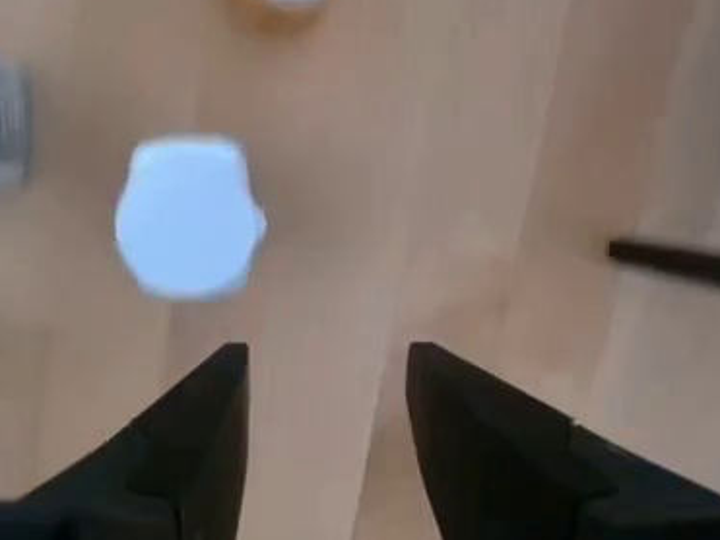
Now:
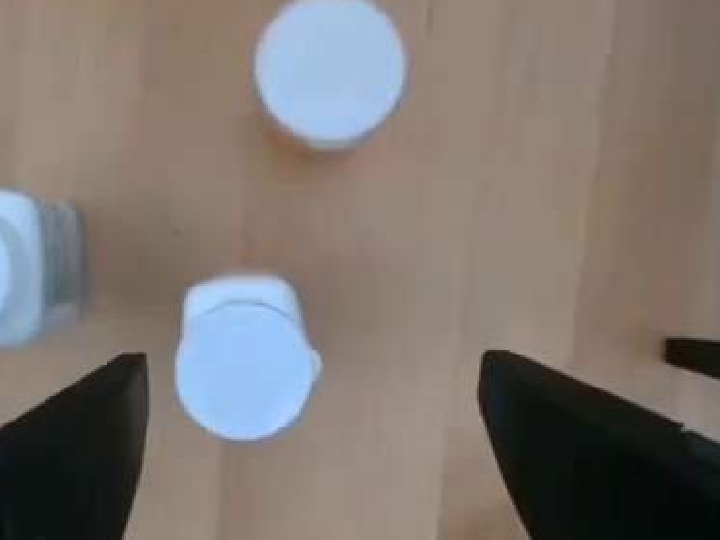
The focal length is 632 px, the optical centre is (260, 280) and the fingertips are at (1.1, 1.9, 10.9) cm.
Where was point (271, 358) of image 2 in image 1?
[216, 215]
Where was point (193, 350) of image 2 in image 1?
[134, 200]
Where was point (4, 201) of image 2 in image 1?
out of view
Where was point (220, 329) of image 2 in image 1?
[167, 182]
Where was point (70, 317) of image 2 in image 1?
[12, 180]
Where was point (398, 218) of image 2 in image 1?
[356, 99]
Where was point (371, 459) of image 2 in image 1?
[316, 342]
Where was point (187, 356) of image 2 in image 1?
[129, 205]
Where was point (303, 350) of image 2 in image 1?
[248, 208]
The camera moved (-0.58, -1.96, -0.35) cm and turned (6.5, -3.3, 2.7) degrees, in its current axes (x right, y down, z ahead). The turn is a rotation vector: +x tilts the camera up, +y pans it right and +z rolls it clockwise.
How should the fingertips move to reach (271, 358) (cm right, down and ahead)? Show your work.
In image 1: (216, 215)
Lens distortion: small
With the camera's turn undone = (216, 215) rotated by (-6.5, 3.3, -2.7) degrees = (251, 288)
Parallax in y = 288 - 358 = -70 px
Pixels from centre = 288 - 280 = 8 px
Depth = (focal length * move down - pixels from centre * move ahead) / parallax = (632 * (-1.96) - 8 * (-0.35)) / (-70) = (-1238.72 - (-2.8)) / (-70) = -1235.92 / (-70) = 17.7 cm
Right of the camera = (x - centre x) * depth / focal length = (271 - 260) * 17.7 / 632 = 0.3 cm
Down from the camera = (y - centre y) * depth / focal length = (358 - 280) * 17.7 / 632 = 2.2 cm
From the fingertips = (right, down, depth) - fingertips = (0.3, 2.2, 17.7) - (1.1, 1.9, 10.9) = (-0.8, 0.3, 6.8) cm
Between the fingers? no
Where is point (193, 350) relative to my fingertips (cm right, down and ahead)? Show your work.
In image 1: (134, 200)
Lens distortion: small
With the camera's turn undone = (134, 200) rotated by (-6.5, 3.3, -2.7) degrees = (170, 278)
Parallax in y = 278 - 350 = -72 px
Pixels from centre = 278 - 280 = -2 px
Depth = (focal length * move down - pixels from centre * move ahead) / parallax = (632 * (-1.96) - (-2) * (-0.35)) / (-72) = (-1238.72 - 0.7) / (-72) = -1239.42 / (-72) = 17.2 cm
Right of the camera = (x - centre x) * depth / focal length = (193 - 260) * 17.2 / 632 = -1.8 cm
Down from the camera = (y - centre y) * depth / focal length = (350 - 280) * 17.2 / 632 = 1.9 cm
From the fingertips = (right, down, depth) - fingertips = (-1.8, 1.9, 17.2) - (1.1, 1.9, 10.9) = (-2.9, 0.0, 6.3) cm
Between the fingers? no
